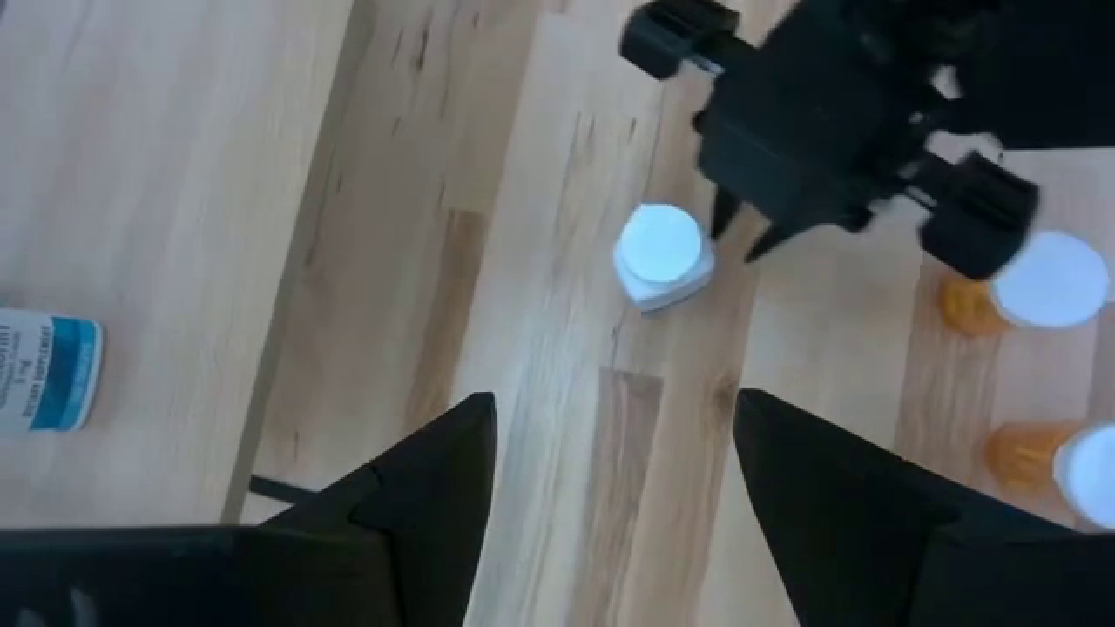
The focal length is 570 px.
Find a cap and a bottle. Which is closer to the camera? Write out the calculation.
Cap: pixel (1051, 284), depth ≈ 25.2 cm
Bottle: pixel (53, 345), depth ≈ 22.4 cm
Comparison: 22.4 < 25.2
Answer: bottle
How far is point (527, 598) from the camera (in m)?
0.341
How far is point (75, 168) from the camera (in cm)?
26.2
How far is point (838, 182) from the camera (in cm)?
17.9
